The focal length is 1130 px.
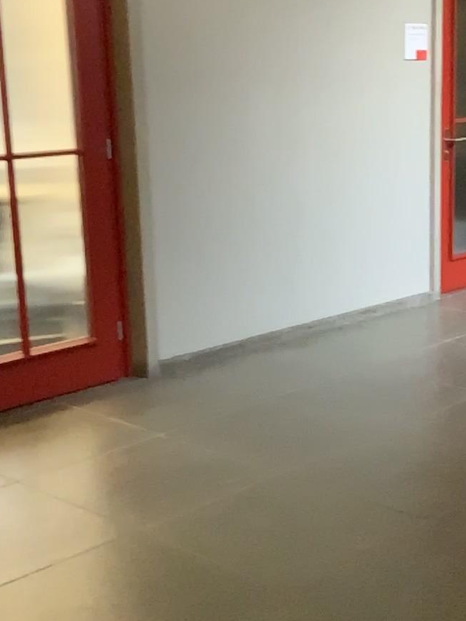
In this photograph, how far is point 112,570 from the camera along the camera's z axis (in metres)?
3.46

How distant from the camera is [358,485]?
4.08 meters

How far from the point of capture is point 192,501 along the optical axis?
3.99 meters

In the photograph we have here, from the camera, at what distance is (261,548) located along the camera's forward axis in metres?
3.57

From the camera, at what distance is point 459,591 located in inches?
127
